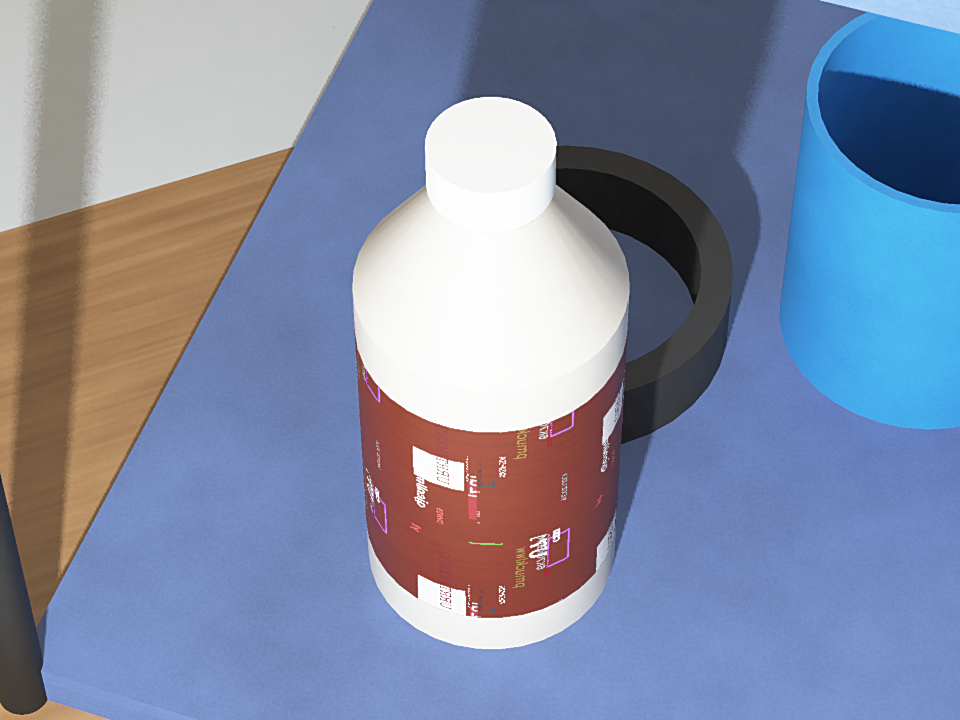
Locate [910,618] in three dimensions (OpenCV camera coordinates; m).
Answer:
(0.115, 0.069, 0.756)

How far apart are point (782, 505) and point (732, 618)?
0.04 metres

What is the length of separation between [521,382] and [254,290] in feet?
0.60

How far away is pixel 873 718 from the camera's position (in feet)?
2.42

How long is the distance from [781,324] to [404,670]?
0.16 m

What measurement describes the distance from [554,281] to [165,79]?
10.96 inches

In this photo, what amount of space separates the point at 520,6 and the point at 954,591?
25.1 cm

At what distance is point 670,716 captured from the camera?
73.8 cm

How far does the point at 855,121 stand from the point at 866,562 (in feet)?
0.41

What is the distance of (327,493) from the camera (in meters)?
0.78

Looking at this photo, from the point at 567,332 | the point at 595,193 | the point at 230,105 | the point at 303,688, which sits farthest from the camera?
the point at 230,105

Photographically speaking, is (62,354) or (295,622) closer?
(295,622)

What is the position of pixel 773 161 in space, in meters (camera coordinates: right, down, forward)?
(0.089, -0.060, 0.859)

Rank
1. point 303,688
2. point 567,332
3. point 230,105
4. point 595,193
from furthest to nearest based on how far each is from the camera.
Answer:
1. point 230,105
2. point 595,193
3. point 303,688
4. point 567,332

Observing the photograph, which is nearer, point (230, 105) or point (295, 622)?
point (295, 622)

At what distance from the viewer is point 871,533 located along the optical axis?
0.77m

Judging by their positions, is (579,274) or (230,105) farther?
(230,105)

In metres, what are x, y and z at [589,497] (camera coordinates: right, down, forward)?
(0.028, 0.035, 0.716)

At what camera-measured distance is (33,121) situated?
2.924ft

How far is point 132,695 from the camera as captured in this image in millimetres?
742

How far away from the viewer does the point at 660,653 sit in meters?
0.75

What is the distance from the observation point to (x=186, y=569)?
0.77 meters

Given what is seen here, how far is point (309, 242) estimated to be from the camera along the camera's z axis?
84.0cm
